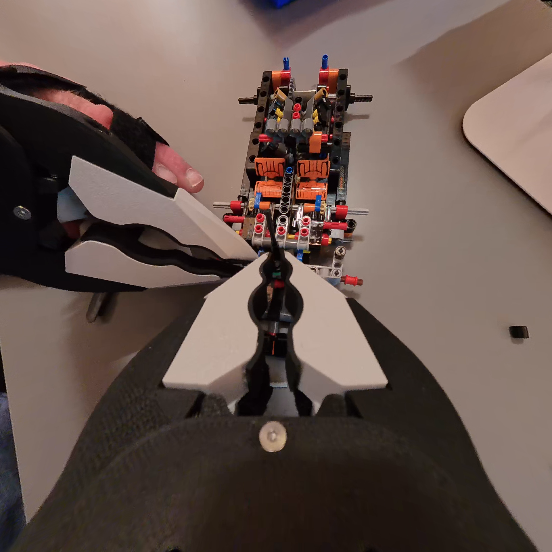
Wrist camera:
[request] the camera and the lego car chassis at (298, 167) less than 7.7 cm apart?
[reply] no
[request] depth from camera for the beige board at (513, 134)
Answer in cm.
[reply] approx. 18.3 cm
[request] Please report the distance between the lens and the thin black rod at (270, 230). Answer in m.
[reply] approx. 0.156 m
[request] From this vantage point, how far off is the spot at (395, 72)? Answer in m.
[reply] approx. 0.216 m
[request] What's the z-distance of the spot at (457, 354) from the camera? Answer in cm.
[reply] approx. 15.8 cm
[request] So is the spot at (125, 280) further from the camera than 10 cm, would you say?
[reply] yes
